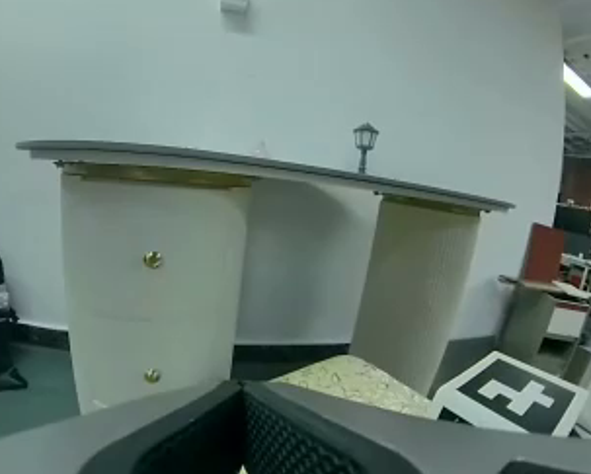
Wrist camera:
1. depth from camera for the point at column 330, row 309
[centimeters] Tell me briefly.
Close to 116 cm.
2. depth from camera for the point at column 92, row 176
[centimeters] Tell me briefly.
Close to 37 cm.
3. depth from camera for the point at column 383, row 112
[centimeters] Tell me briefly.
Close to 106 cm.
4. depth from camera for the point at column 43, row 184
[centimeters] Tell me briefly.
Close to 76 cm.
5. depth from camera for the point at column 352, row 350
[centimeters] Tell me briefly.
Close to 91 cm.
6. depth from camera for the point at column 350, row 157
[centimeters] Tell me briefly.
Close to 106 cm.
7. Need depth of the point at column 110, row 223 from the camera. [centimeters] Answer in a sentence.
It's 39 cm away.
